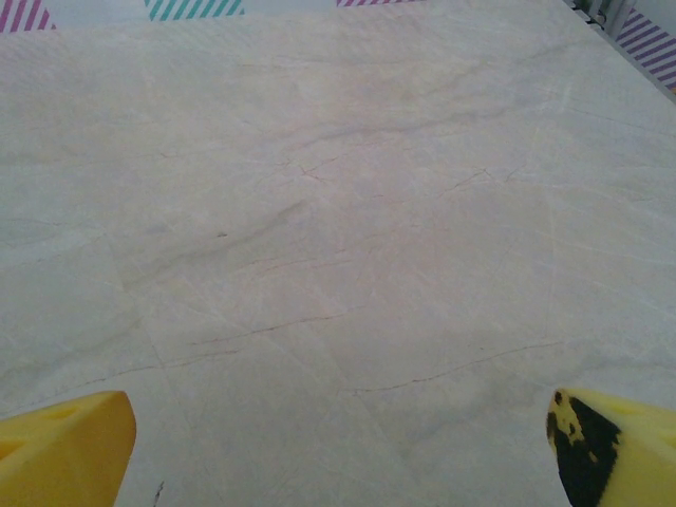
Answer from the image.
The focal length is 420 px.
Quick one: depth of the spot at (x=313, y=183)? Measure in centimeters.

Roughly 23 centimeters

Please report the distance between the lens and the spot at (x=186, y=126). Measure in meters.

Roughly 0.26 meters

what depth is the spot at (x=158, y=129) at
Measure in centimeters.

Roughly 26 centimeters

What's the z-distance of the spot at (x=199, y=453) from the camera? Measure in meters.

Roughly 0.14 meters

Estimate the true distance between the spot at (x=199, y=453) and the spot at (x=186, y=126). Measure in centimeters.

Roughly 20 centimeters

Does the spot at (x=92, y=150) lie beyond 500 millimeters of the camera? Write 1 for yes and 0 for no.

0

